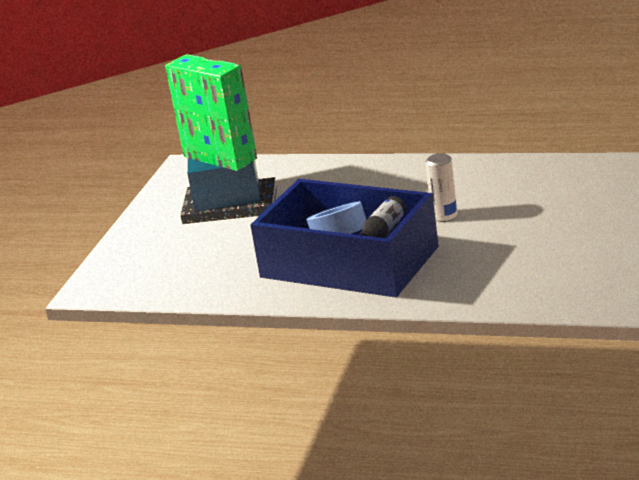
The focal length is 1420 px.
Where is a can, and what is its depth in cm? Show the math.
Pixel: (441, 186)
Opposite edges: (437, 153), (445, 221)
Size in the image = sqrt((445 - 437)^2 + (221 - 153)^2) = 68 px
Physical size: about 14.0 cm
Distance from the camera = focal length * physical size / size in the image = 1420 * 14.0 / 68 = 292.4 cm
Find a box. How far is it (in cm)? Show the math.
Pixel: (212, 111)
Opposite edges: (201, 57), (221, 166)
Size in the image = sqrt((221 - 201)^2 + (166 - 57)^2) = 111 px
Physical size: about 23.2 cm
Distance from the camera = focal length * physical size / size in the image = 1420 * 23.2 / 111 = 296.8 cm
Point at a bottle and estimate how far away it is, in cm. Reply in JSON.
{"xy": [384, 218], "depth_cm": 271.6}
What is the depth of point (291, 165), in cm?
325.4
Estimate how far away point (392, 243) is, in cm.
263.6
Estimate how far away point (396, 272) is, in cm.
266.6
